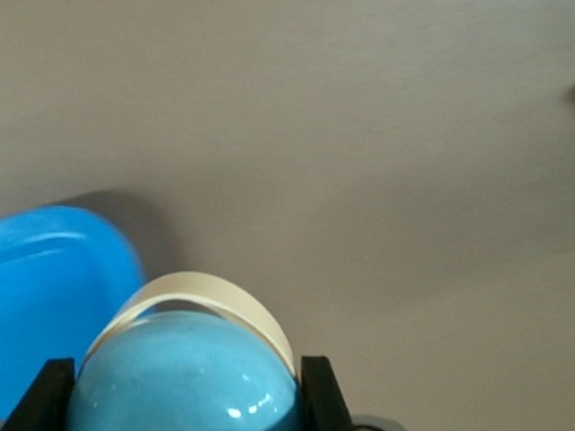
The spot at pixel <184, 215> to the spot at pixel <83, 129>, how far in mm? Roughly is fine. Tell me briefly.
Close to 66 mm.
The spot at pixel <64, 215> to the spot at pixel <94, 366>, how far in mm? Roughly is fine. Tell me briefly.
Close to 129 mm.
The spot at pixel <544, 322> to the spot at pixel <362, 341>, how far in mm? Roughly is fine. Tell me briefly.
Close to 92 mm.
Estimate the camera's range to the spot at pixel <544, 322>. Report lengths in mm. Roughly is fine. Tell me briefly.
Its depth is about 309 mm.
